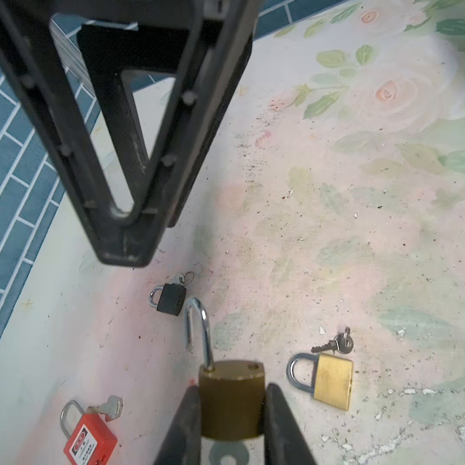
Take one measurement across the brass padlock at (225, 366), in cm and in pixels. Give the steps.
Actual span: about 1.8 cm
Edge pixels: (199, 371), (256, 362)
Apparent span = sqrt((256 - 199)^2 + (371 - 362)^2) = 58 px
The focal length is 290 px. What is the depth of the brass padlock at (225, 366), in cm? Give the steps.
Distance = focal length * actual span / apparent span = 290 * 1.8 / 58 = 9.0 cm
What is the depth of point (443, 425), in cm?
20.3
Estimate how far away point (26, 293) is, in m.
0.51
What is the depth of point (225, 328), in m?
0.31
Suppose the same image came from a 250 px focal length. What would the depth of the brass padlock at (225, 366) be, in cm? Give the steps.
Distance = focal length * actual span / apparent span = 250 * 1.8 / 58 = 7.8 cm
